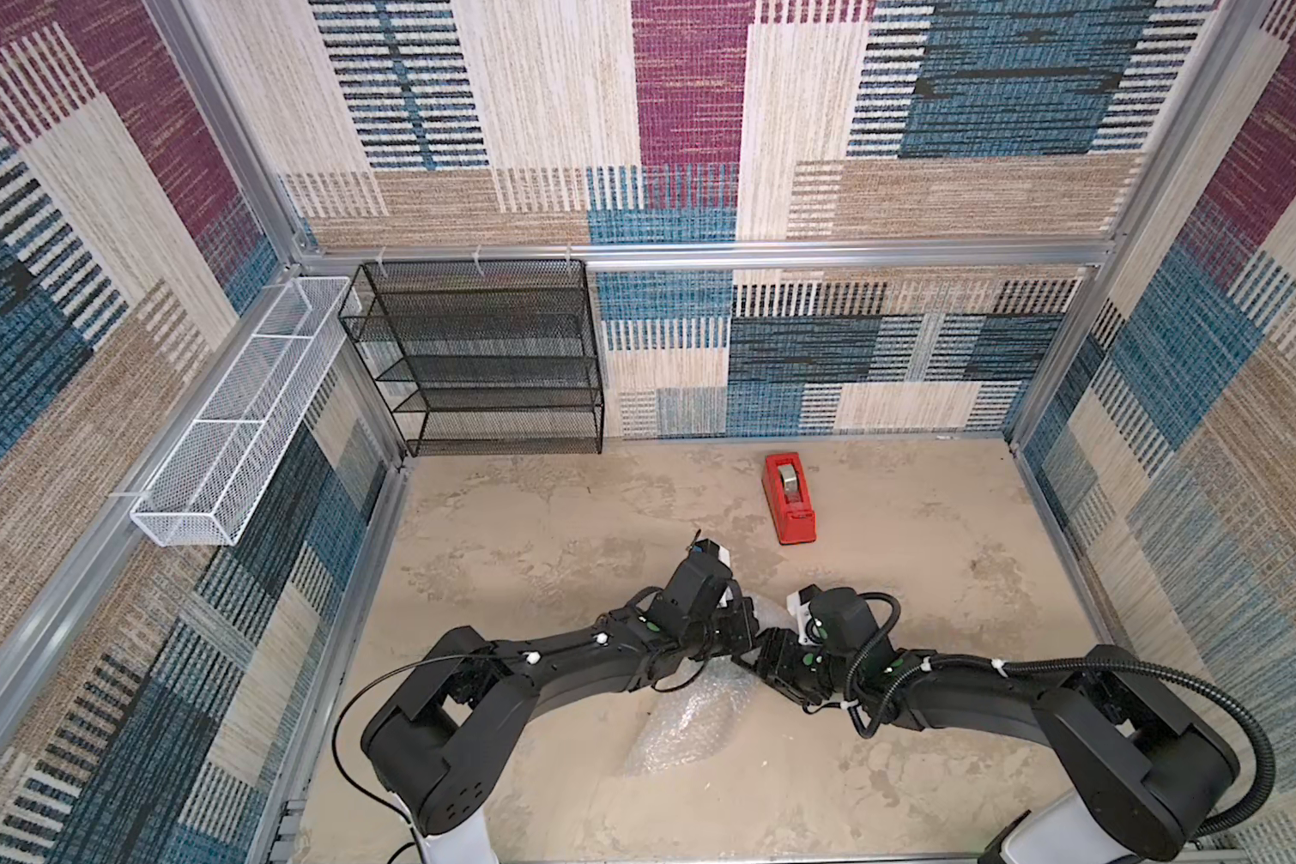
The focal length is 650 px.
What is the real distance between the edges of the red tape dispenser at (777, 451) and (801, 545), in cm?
16.5
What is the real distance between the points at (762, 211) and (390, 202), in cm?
51.7
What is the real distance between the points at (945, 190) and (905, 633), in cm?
63.7
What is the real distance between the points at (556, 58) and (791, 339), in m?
0.53
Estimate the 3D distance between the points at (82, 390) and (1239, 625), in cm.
126.9
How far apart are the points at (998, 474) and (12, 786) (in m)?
1.33
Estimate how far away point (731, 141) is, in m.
0.84
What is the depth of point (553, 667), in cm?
54.2
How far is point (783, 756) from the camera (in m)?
0.86
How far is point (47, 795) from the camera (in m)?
0.58
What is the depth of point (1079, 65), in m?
0.79
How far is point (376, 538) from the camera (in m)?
1.16
